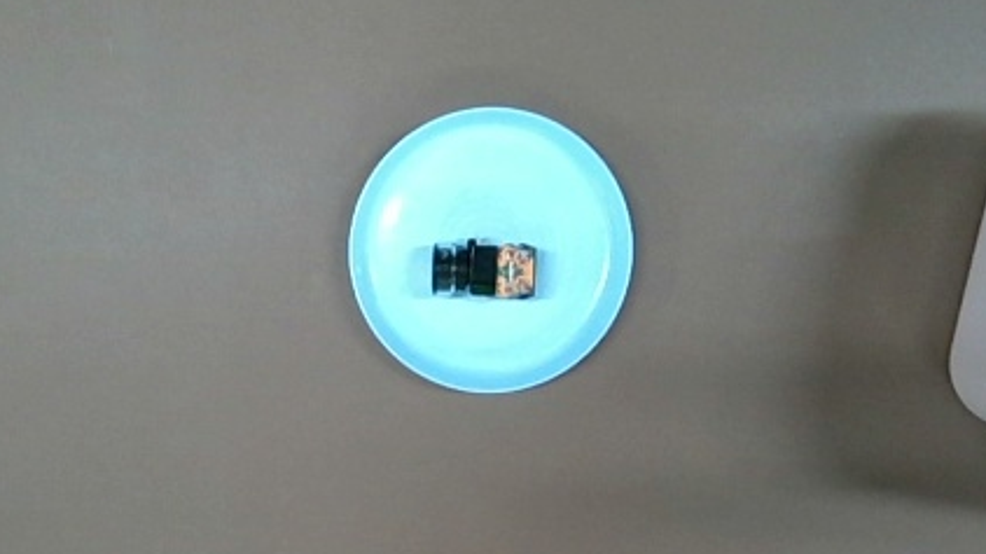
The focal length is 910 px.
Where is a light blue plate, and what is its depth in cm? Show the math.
Pixel: (496, 174)
Edge pixels: (349, 250), (632, 250)
Size in the image = 632 − 349 = 283 px
Physical size ≈ 18.7 cm
Depth = focal length × physical size ÷ size in the image = 910 × 18.7 ÷ 283 = 60.1 cm
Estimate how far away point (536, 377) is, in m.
0.610
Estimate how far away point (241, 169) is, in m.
0.613
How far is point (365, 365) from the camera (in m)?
0.630
